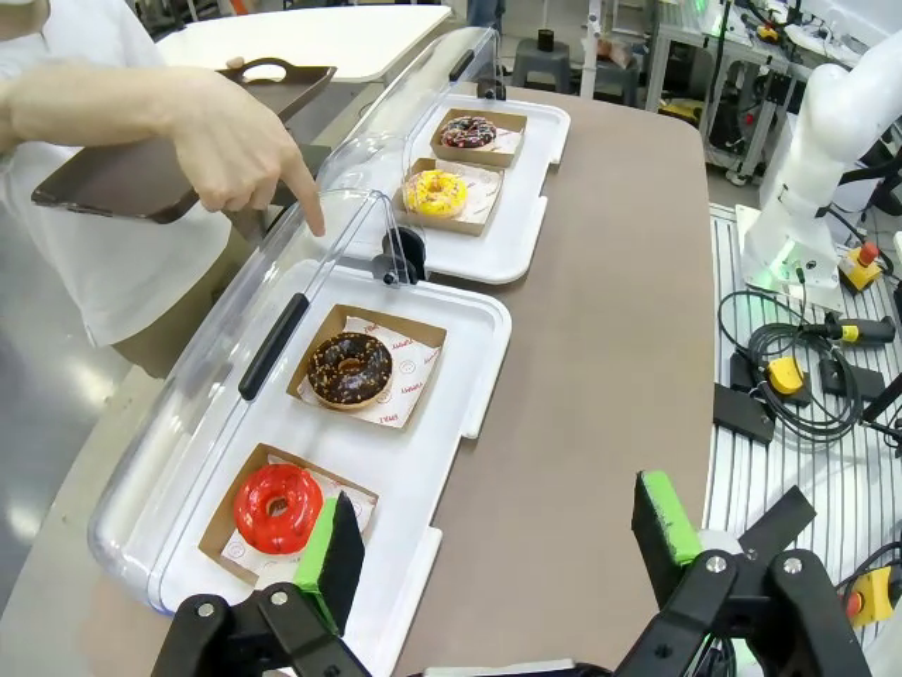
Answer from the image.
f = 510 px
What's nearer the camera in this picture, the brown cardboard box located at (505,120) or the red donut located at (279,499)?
The red donut is in front.
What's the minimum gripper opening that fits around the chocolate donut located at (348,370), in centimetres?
Somewhere near 9.1 cm.
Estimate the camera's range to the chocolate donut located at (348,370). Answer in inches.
About 21.1 in.
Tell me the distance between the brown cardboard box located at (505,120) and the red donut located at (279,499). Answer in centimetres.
Estimated: 71.3 cm.
